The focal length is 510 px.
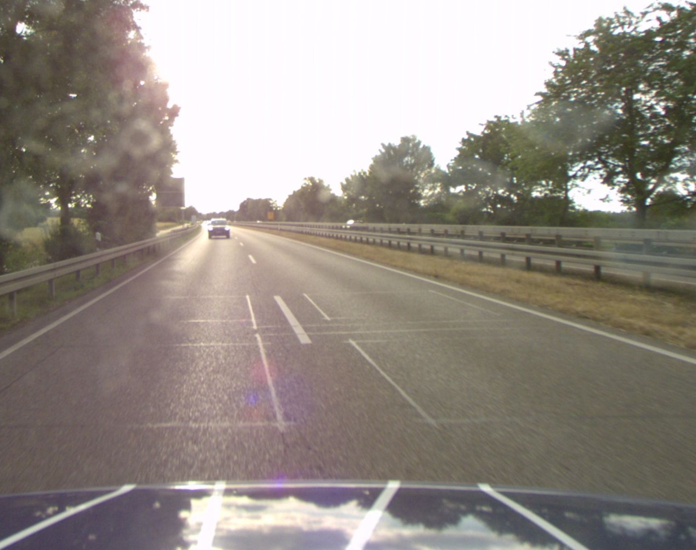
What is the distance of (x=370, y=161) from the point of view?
234ft

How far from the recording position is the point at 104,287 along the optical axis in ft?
39.8

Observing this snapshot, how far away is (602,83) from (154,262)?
24.3 metres

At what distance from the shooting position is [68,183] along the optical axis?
17.9m

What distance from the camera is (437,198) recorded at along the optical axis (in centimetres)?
6040

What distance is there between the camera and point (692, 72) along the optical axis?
2440cm

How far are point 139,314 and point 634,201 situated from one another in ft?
91.3

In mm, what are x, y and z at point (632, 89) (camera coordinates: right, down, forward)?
(11441, -7994, 24815)

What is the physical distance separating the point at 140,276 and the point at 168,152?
13.2 metres

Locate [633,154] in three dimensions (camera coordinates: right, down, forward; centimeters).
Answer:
(1198, -549, 2622)

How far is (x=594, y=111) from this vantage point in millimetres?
29266

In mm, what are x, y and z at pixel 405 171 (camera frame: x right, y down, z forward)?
(5452, -11677, 59945)

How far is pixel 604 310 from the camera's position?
399 inches

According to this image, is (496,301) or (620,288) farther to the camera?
(620,288)

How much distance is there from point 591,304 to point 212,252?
17402 mm

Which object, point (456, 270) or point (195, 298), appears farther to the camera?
point (456, 270)

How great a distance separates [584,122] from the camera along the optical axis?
26.7 meters

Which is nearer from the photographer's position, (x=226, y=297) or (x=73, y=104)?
(x=226, y=297)

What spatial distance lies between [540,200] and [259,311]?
3184 centimetres

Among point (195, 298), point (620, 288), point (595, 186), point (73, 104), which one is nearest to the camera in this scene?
point (195, 298)

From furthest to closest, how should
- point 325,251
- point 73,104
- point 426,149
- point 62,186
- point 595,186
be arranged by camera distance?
point 426,149
point 595,186
point 325,251
point 62,186
point 73,104

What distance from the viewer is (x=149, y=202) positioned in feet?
121

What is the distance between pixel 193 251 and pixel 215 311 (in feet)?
56.6
